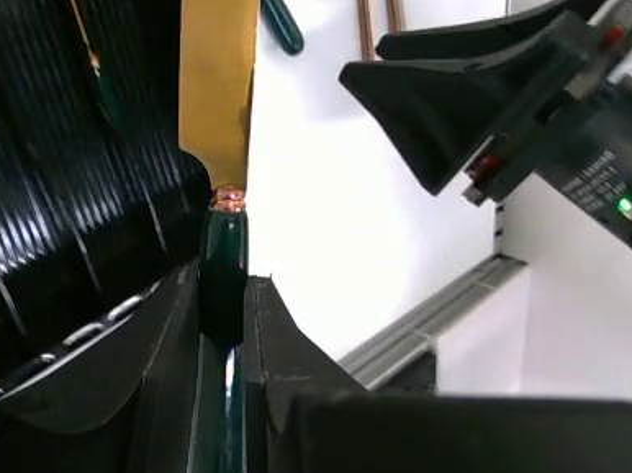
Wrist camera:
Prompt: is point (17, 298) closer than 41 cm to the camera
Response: yes

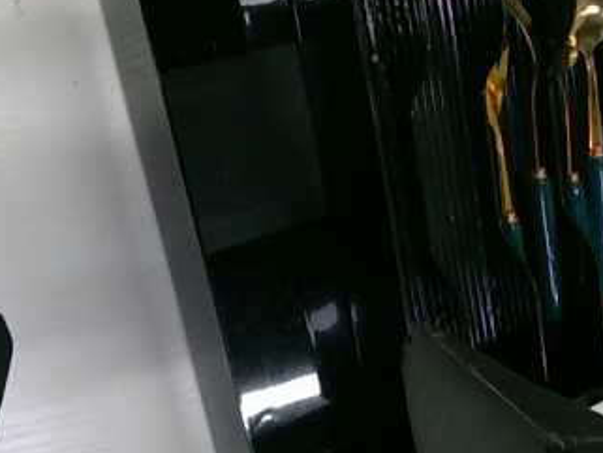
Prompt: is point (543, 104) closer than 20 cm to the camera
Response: no

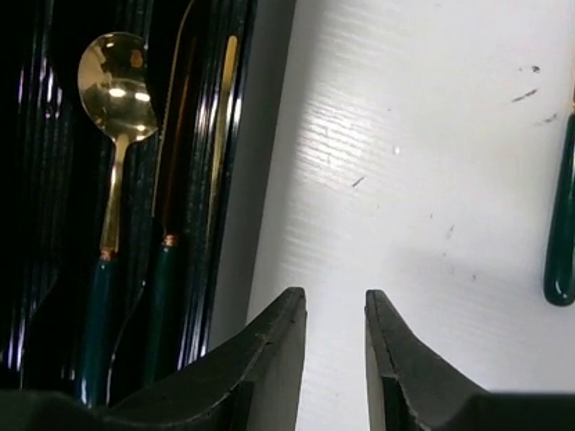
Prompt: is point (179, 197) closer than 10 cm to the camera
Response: no

